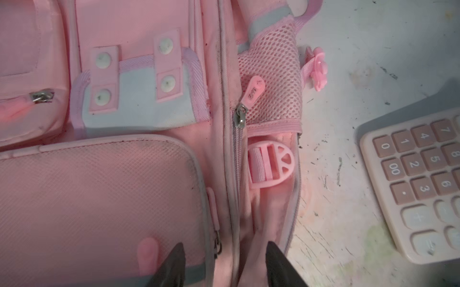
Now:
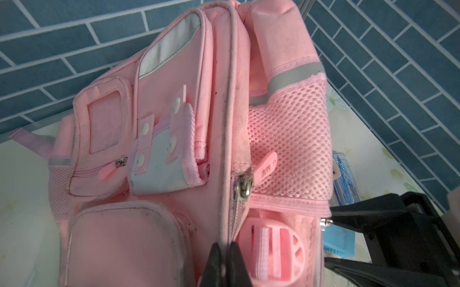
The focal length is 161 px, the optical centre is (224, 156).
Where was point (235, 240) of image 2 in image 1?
moved
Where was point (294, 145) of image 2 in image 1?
moved
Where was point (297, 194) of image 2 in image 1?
moved
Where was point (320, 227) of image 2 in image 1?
moved
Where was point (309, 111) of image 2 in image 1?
moved
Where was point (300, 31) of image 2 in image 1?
out of view
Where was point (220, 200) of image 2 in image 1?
moved
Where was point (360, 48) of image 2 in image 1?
out of view
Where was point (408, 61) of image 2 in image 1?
out of view
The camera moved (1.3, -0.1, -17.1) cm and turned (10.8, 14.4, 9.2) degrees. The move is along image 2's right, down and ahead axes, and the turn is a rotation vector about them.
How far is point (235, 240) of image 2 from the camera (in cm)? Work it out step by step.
Same point in image 1: it moved, so can't triangulate
Estimated depth ~ 9.5 cm
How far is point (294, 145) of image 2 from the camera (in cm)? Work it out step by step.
Same point in image 1: it moved, so can't triangulate
Estimated depth ~ 10.8 cm
